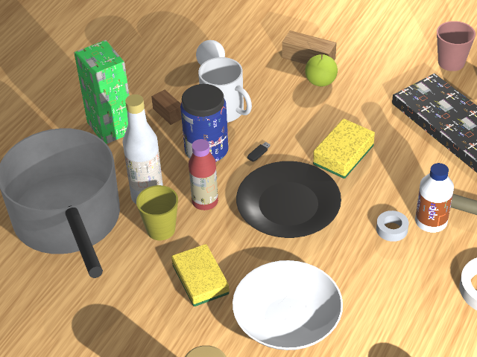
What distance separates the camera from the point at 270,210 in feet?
5.939

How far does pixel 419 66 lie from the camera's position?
2078 millimetres

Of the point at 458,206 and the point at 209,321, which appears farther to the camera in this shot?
the point at 458,206

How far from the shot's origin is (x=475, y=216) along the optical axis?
1.790 meters

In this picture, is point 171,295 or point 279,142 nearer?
point 171,295

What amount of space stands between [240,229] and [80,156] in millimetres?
326

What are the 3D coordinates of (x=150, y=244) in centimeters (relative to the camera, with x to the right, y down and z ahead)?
(-15.4, 11.5, 176.8)

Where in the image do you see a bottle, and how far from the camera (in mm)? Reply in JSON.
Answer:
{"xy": [140, 149], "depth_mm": 1728}

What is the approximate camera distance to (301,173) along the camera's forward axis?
1.860 meters

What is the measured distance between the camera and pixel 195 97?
1828 millimetres

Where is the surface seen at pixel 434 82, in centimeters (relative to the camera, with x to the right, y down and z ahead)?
(38.7, -19.1, 200.5)

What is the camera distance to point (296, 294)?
167.7 centimetres

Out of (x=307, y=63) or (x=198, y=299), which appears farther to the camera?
(x=307, y=63)

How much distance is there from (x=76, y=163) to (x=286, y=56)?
20.23 inches

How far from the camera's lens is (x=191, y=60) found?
2.113 meters

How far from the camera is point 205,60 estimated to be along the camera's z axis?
2.054 meters

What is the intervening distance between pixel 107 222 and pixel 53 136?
0.628 feet

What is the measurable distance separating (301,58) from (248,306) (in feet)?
2.104

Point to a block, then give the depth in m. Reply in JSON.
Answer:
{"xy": [305, 47], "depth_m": 2.065}
